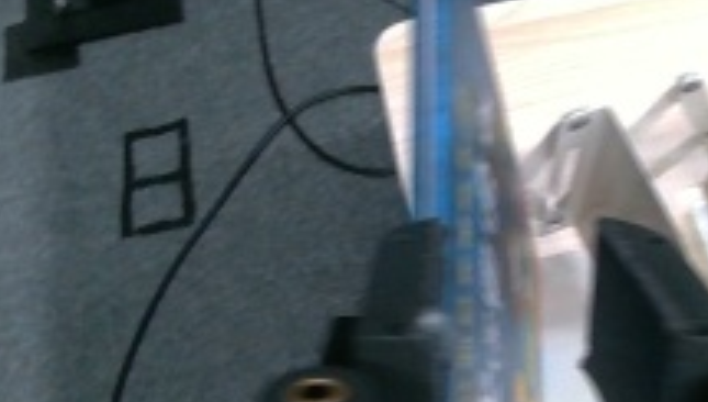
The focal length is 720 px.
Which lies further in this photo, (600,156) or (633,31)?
(633,31)

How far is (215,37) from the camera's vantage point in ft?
4.505

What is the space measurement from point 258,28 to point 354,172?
0.359 metres

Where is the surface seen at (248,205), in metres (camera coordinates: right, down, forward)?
(-0.169, 0.009, 1.218)

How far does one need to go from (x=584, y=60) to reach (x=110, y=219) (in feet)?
3.149

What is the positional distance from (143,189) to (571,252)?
0.967 m

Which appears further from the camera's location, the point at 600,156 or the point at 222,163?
the point at 222,163

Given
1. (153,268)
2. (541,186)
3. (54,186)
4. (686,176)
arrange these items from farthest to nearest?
(54,186)
(153,268)
(686,176)
(541,186)

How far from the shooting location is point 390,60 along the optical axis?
0.513m

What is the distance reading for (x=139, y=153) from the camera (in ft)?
4.256

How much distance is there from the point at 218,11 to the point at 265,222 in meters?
0.449

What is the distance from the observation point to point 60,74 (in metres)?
1.399

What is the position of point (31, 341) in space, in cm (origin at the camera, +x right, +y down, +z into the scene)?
(-50.1, 22.2, 119.1)

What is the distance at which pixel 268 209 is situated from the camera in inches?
47.60

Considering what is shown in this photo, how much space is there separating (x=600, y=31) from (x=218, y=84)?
3.060 feet

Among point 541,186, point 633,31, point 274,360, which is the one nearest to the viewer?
point 541,186

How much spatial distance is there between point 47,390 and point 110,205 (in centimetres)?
30.9

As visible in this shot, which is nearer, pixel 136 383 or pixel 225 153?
pixel 136 383

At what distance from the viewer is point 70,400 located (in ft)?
3.731

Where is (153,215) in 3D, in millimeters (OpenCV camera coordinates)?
(-327, 26, 1242)

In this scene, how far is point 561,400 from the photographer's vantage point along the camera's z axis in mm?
396

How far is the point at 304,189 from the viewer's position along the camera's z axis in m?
1.211

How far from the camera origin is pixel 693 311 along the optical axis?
0.075m
